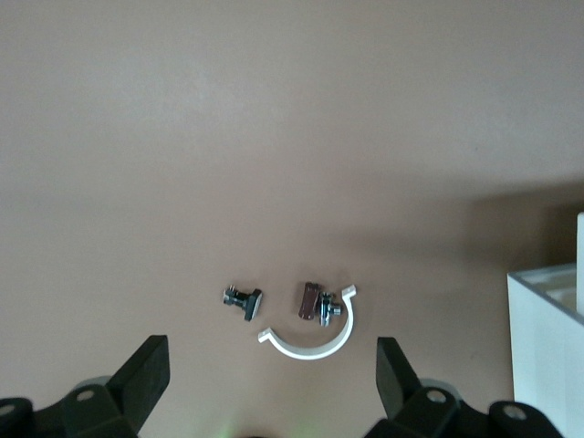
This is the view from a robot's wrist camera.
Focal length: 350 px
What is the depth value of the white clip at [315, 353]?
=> 0.656 m
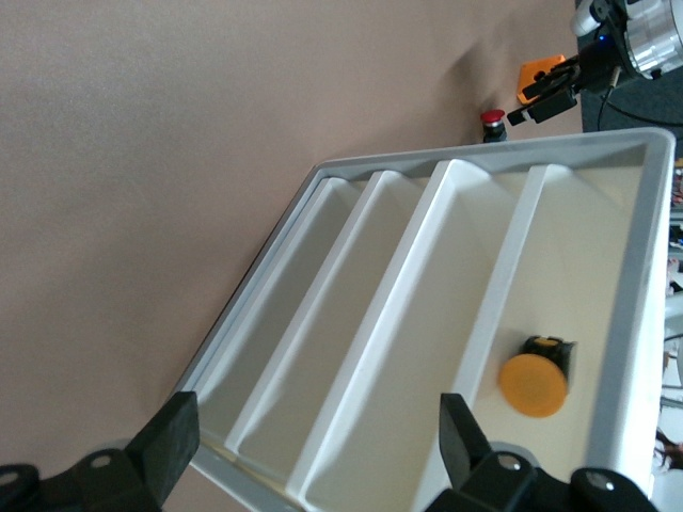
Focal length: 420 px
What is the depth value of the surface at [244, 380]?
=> 0.320 m
